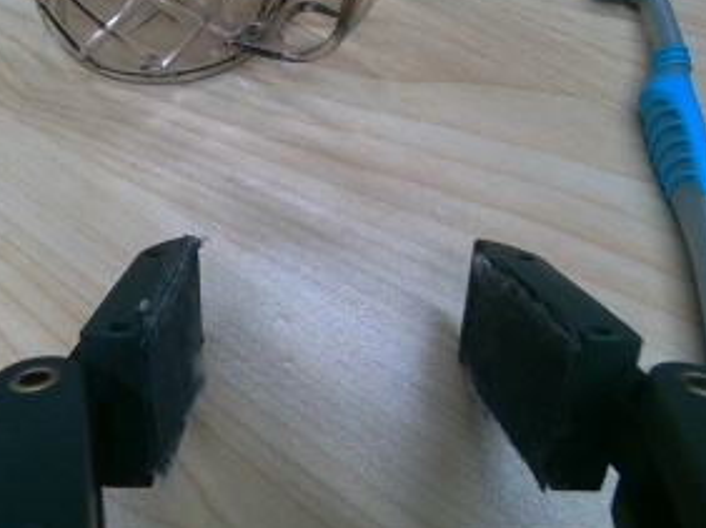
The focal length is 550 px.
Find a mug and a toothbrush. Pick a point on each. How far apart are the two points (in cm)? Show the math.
Mug: pixel (196, 21), depth ≈ 12.9 cm
Toothbrush: pixel (692, 161), depth ≈ 11.7 cm
Gap across the image ≈ 11.5 cm
Depth gap = 12.9 - 11.7 = 1.2 cm
Distance = √(gap across the image² + depth gap²) = √(11.5² + 1.2²) = 11.6 cm
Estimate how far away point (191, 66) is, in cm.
14.0
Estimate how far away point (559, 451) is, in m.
0.069
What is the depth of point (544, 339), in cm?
7.0
